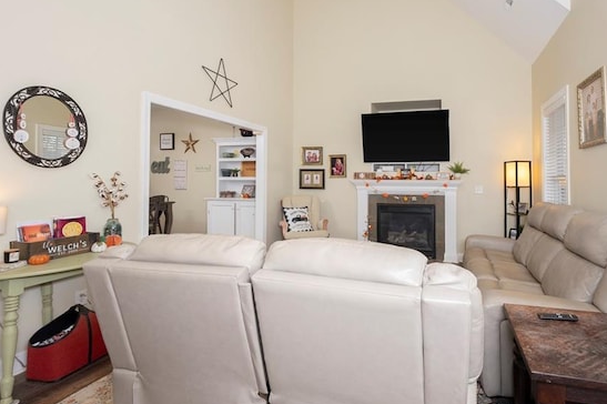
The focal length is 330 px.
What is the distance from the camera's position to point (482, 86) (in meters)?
4.97

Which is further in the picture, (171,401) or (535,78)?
(535,78)

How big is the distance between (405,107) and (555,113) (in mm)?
2289

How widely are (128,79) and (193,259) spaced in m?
2.33

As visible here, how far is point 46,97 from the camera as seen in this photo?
2.40 m

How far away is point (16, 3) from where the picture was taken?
7.35 ft

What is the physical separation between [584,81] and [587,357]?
2.67m

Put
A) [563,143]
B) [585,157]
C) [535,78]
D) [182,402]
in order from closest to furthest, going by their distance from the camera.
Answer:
[182,402], [585,157], [563,143], [535,78]

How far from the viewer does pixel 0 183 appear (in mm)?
2217

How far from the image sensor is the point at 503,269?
290 cm

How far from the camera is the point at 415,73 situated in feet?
17.4

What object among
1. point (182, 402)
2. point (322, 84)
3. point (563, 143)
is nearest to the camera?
point (182, 402)

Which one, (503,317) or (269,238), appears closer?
(503,317)

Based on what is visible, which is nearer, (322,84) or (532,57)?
(532,57)

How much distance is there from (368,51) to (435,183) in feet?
8.23

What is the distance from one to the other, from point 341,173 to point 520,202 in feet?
9.17

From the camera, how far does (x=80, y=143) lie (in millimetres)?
2644

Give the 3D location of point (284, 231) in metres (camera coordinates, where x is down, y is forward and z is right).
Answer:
(0.45, 5.15, -0.28)

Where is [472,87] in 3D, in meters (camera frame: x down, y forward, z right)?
(-1.80, 5.02, 2.64)

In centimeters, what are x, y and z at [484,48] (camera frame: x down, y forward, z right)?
(-237, 493, 279)

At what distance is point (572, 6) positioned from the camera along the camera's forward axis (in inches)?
119

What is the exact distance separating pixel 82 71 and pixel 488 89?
5158mm

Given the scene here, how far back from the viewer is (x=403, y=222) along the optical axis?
17.8 feet
